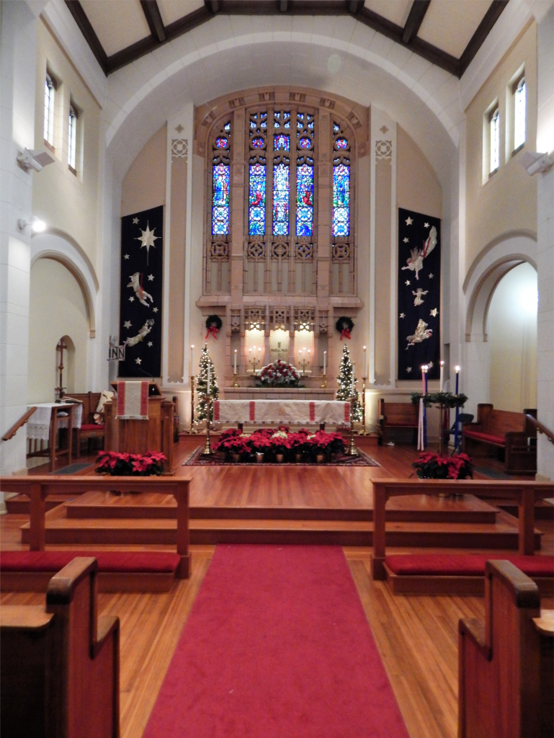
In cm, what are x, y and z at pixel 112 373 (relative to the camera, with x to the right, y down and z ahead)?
(-373, 11, 1117)

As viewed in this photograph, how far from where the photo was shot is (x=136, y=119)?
34.8 ft

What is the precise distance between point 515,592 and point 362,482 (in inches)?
196

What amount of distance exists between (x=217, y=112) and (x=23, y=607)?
1259 centimetres

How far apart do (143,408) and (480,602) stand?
4286 mm

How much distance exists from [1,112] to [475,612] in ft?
23.3

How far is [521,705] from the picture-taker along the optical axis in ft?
4.80

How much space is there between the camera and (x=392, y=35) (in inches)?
403

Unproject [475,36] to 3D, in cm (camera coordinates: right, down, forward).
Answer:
(351, -588, 873)

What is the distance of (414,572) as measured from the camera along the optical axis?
3730mm

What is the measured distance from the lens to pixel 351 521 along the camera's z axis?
509cm

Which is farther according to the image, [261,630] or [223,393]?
[223,393]

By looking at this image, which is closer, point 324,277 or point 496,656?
point 496,656

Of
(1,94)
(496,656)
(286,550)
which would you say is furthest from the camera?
(1,94)

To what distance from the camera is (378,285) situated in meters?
11.6

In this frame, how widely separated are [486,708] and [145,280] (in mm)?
10950

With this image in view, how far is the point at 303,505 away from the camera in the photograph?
5180 mm

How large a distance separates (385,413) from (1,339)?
24.7 feet

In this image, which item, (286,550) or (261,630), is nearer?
(261,630)

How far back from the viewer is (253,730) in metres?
2.16

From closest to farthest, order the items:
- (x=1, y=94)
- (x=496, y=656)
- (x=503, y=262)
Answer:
(x=496, y=656)
(x=1, y=94)
(x=503, y=262)

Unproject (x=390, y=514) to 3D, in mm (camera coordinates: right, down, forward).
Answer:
(1152, 1479, 5027)

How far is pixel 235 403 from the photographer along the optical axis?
8.62 m
